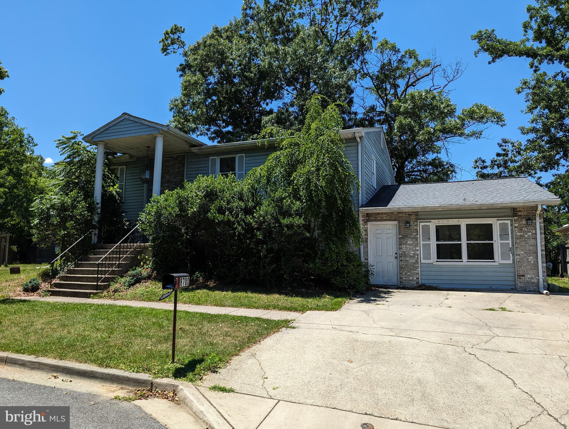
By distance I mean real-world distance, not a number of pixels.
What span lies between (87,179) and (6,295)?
6032 millimetres

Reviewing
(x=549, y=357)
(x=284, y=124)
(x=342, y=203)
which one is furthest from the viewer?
(x=284, y=124)

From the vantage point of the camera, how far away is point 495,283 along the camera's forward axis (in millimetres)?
11922

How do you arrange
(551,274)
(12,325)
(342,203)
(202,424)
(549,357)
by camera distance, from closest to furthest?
(202,424)
(549,357)
(12,325)
(342,203)
(551,274)

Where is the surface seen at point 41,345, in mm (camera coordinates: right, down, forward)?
(-3613, 1951, 5363)

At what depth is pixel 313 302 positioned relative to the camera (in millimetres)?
8969

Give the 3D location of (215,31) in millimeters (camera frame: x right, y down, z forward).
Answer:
(-5368, -14253, 28172)

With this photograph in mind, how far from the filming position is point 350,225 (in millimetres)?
10984

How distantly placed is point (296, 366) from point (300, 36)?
23.5 m

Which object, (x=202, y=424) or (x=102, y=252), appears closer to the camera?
(x=202, y=424)

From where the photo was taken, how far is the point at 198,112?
83.6 feet

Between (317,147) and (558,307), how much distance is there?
734 centimetres

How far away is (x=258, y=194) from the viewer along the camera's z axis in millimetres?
11367

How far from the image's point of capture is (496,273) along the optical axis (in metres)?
11.9

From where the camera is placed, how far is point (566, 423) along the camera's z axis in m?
3.21

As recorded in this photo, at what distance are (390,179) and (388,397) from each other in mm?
17215

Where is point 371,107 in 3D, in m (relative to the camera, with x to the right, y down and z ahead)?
(6.40, -7.91, 26.67)

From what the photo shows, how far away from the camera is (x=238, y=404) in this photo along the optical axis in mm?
3650

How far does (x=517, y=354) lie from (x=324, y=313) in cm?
373

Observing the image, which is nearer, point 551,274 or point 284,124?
point 551,274

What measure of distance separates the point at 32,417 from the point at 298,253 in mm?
8284

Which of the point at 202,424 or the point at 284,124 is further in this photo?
the point at 284,124

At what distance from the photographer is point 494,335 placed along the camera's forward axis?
19.7ft
